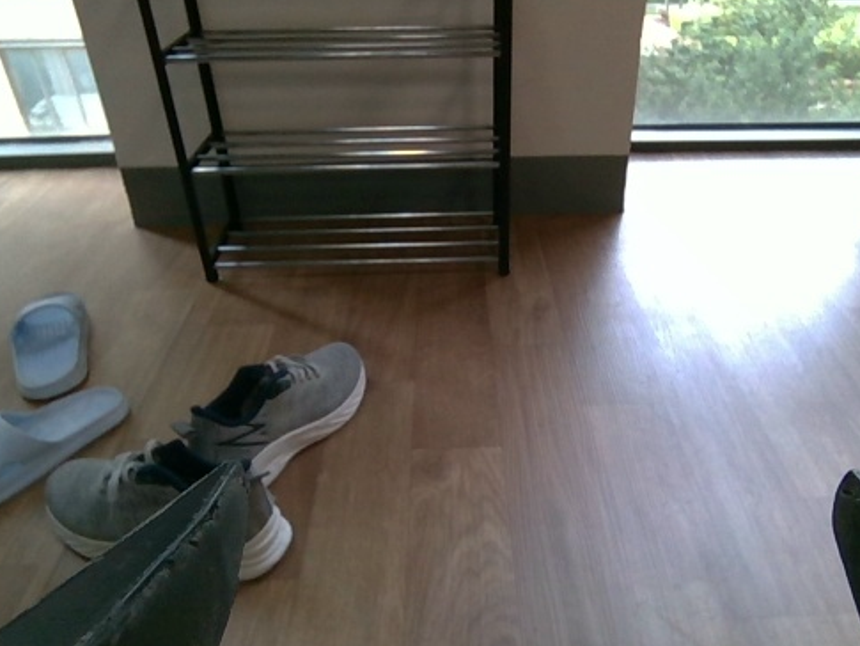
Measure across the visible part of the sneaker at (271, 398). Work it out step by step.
Real span: about 11.0 cm
Opposite edges: (247, 367), (309, 445)
Apparent span = sqrt((309 - 247)^2 + (445 - 367)^2) = 100 px
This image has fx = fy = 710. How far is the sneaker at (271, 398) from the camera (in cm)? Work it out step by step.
Distance = focal length * real span / apparent span = 710 * 11.0 / 100 = 78.1 cm
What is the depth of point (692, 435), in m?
0.83
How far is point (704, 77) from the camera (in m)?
1.66
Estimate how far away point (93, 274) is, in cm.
113.0
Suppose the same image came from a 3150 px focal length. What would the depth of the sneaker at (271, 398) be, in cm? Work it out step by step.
Distance = focal length * real span / apparent span = 3150 * 11.0 / 100 = 346.5 cm
